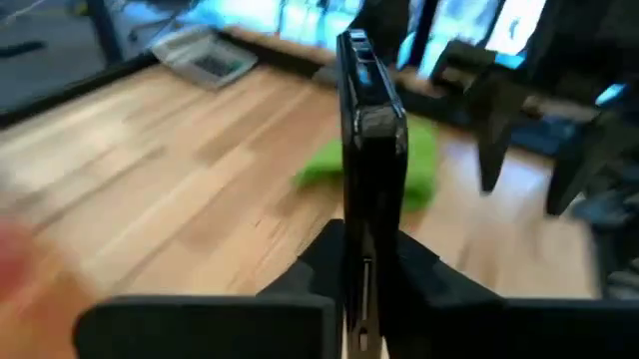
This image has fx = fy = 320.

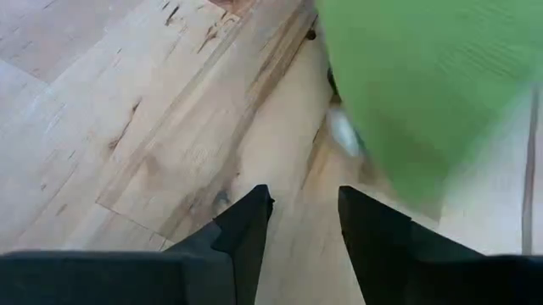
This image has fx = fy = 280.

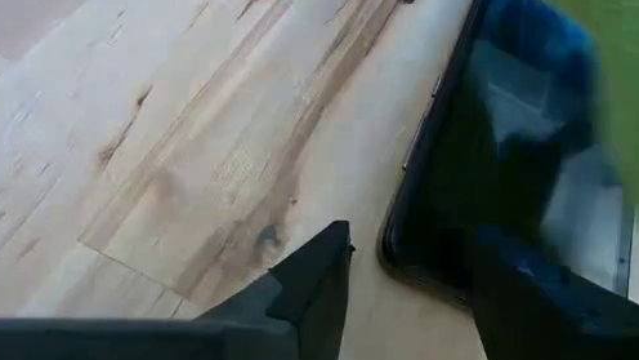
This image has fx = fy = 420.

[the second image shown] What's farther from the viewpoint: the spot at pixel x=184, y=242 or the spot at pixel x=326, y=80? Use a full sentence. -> Of the spot at pixel x=184, y=242 and the spot at pixel x=326, y=80, the one farther from the camera is the spot at pixel x=326, y=80.
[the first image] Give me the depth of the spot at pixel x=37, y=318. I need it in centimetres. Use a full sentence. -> Looking through the camera, the spot at pixel x=37, y=318 is about 26.6 cm away.
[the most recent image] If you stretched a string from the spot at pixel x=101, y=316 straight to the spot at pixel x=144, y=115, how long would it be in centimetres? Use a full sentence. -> The straight-line distance between the spot at pixel x=101, y=316 and the spot at pixel x=144, y=115 is 5.3 cm.
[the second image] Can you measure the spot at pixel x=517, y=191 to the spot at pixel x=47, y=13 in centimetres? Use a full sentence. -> In the real scene, the spot at pixel x=517, y=191 and the spot at pixel x=47, y=13 are separated by 24.6 cm, point to point.
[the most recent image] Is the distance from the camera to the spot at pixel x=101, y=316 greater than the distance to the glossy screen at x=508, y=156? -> no
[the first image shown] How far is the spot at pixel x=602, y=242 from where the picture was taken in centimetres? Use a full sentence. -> The distance between the lens and the spot at pixel x=602, y=242 is 40.9 cm.
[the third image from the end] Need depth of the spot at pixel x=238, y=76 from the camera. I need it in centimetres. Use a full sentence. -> The spot at pixel x=238, y=76 appears at a camera distance of 59.8 cm.
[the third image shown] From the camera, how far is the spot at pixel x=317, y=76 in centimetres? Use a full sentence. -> The spot at pixel x=317, y=76 is at a depth of 13.4 cm.
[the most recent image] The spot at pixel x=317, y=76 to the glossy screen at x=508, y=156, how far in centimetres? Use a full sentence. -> Measured in 3D, the distance from the spot at pixel x=317, y=76 to the glossy screen at x=508, y=156 is 6.7 cm.
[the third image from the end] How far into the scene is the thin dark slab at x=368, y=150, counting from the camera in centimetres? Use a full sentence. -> The estimated depth of the thin dark slab at x=368, y=150 from the camera is 6.4 cm.
